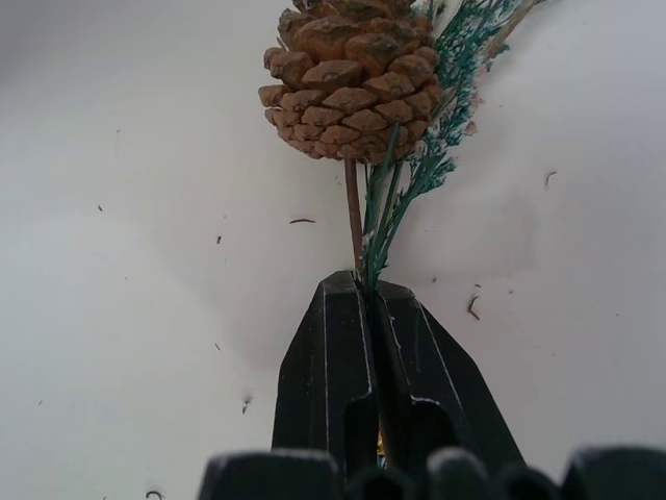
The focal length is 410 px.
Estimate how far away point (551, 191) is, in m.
0.110
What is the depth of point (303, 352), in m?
0.069
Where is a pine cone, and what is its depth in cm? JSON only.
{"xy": [355, 68], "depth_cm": 8.4}
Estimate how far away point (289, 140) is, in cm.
9.5
